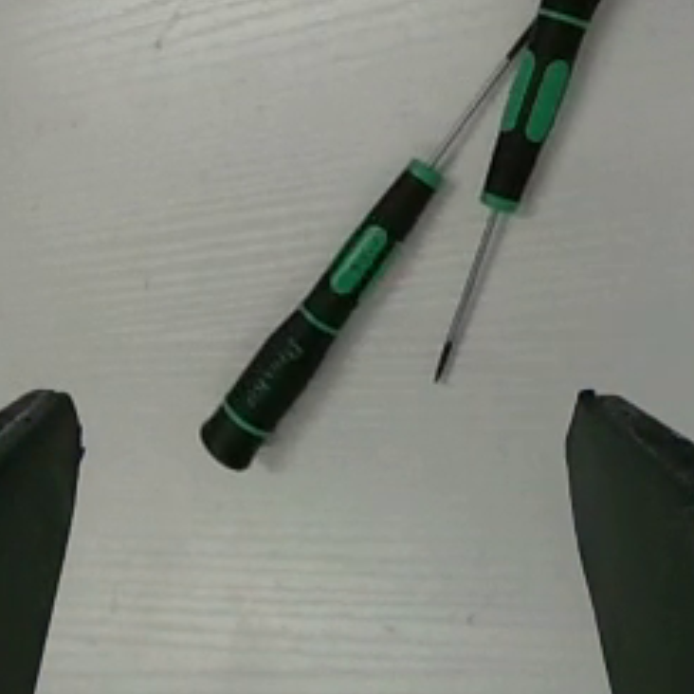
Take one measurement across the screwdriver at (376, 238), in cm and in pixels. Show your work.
Physical span ≈ 14.1 cm
Opposite edges: (216, 459), (530, 29)
Span in the image = sqrt((530 - 216)^2 + (459 - 29)^2) = 532 px
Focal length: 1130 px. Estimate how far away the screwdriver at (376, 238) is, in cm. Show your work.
Depth = focal length * physical span / span in the image = 1130 * 14.1 / 532 = 29.9 cm
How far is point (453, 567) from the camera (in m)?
0.300
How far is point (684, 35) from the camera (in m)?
0.269
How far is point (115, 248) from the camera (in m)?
0.327
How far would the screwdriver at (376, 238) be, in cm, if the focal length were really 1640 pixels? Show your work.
Depth = focal length * physical span / span in the image = 1640 * 14.1 / 532 = 43.5 cm
